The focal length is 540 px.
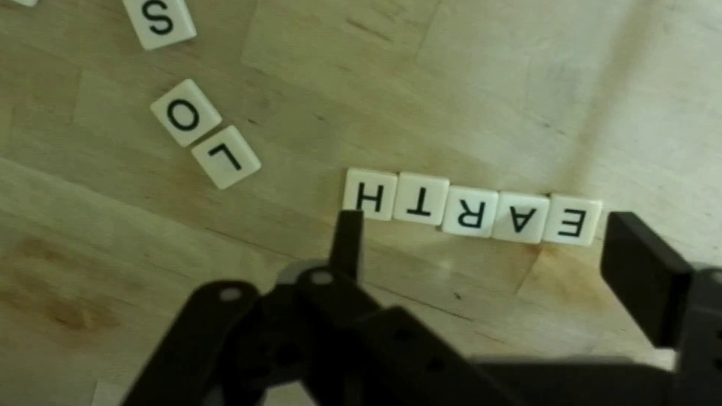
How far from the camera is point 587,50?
0.175 metres

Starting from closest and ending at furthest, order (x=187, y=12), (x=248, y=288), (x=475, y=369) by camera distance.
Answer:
1. (x=475, y=369)
2. (x=248, y=288)
3. (x=187, y=12)

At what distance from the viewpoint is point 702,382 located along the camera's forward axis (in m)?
0.080

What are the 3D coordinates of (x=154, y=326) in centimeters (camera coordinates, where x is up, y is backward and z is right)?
(-5.3, -24.1, -8.9)

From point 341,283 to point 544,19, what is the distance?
11.3 centimetres

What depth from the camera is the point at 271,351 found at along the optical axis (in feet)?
0.378

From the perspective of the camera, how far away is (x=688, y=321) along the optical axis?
0.311 ft

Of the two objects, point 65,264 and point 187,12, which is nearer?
point 187,12

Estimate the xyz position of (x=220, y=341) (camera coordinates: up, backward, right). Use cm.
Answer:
(-2.5, -10.0, -2.5)

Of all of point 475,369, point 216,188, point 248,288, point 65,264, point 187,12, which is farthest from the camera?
point 65,264

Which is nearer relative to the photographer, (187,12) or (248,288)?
(248,288)

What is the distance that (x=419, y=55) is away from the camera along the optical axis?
18.1 centimetres

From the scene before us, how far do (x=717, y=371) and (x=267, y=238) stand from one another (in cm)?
16.3

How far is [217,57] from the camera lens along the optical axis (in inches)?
7.38

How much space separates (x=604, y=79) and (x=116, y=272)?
0.202m

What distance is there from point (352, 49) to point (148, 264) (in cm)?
12.2

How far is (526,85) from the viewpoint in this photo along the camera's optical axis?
0.598 feet

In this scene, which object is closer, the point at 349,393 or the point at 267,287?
the point at 349,393

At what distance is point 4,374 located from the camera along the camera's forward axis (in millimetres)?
260

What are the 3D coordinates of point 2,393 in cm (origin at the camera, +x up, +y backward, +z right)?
(-8.9, -26.5, -16.7)

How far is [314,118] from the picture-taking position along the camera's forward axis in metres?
0.194

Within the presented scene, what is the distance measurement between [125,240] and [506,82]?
16.0 centimetres

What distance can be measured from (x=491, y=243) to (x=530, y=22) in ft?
0.271
